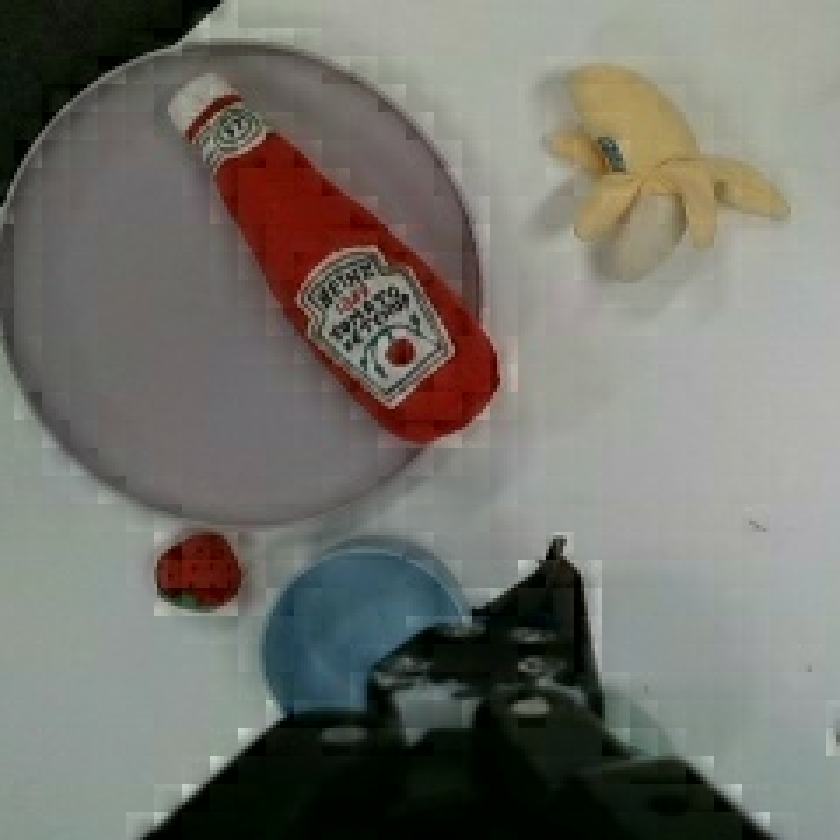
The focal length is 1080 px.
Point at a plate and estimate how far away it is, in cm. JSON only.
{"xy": [92, 351], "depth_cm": 55.5}
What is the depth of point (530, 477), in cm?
57.5
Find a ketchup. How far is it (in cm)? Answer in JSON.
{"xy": [341, 299], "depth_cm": 51.1}
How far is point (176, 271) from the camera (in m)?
0.561
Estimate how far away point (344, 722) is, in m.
0.106
